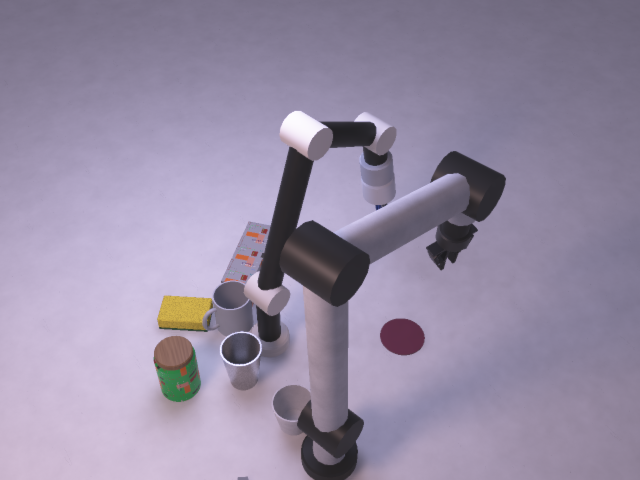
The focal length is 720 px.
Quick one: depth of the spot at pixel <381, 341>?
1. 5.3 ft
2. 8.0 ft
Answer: 1.
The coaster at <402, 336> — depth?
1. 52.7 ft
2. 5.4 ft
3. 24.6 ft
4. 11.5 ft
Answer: 2.
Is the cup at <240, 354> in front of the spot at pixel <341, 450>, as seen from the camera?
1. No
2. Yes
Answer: 1.
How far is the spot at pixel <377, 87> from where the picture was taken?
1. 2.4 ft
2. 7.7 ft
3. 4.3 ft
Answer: 2.
